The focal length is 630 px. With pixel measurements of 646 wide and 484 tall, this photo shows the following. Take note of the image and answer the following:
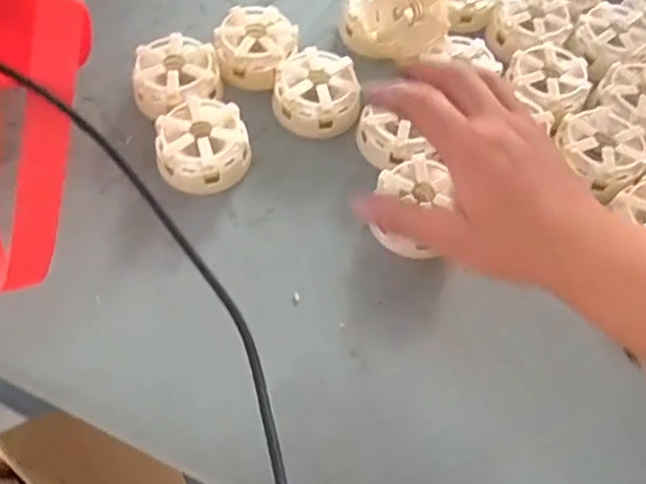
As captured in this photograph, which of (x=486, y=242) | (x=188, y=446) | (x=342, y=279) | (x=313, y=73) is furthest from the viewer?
(x=313, y=73)

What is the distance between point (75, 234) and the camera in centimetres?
41.3

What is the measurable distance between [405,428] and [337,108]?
0.768 ft

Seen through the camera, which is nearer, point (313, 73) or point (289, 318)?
point (289, 318)

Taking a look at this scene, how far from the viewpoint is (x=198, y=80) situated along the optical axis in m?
0.470

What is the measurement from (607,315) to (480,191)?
0.295 ft

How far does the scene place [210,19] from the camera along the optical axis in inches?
21.30

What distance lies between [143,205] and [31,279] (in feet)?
0.333

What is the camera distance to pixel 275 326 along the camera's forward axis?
15.77 inches

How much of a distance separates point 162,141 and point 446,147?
0.672 feet

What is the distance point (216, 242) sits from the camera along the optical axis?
1.413 ft

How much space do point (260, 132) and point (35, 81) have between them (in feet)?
0.598

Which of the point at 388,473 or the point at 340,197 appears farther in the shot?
the point at 340,197

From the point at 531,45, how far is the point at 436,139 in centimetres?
22.4

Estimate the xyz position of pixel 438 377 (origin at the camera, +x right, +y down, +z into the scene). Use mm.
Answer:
(72, 84, 391)

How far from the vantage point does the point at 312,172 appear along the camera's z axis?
461 mm

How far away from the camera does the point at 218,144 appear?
0.438 metres

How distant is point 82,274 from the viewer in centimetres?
40.3

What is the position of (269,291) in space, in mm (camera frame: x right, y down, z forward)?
(-35, 32, 413)

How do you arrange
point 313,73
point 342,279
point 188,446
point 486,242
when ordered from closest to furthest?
point 486,242
point 188,446
point 342,279
point 313,73

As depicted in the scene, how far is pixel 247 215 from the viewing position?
1.456ft

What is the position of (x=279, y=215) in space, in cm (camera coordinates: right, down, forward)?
(-3.1, -1.9, 44.4)

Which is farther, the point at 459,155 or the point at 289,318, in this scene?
the point at 289,318
